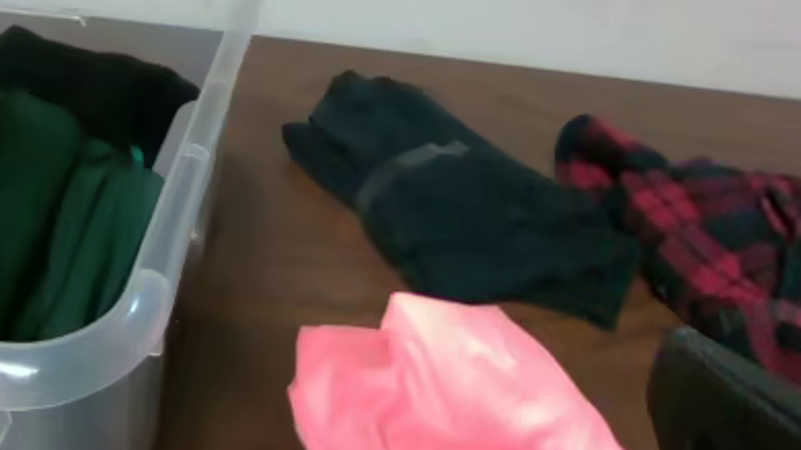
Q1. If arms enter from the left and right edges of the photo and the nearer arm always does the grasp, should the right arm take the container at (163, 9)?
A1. no

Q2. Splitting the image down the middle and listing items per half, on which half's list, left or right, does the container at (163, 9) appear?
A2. left

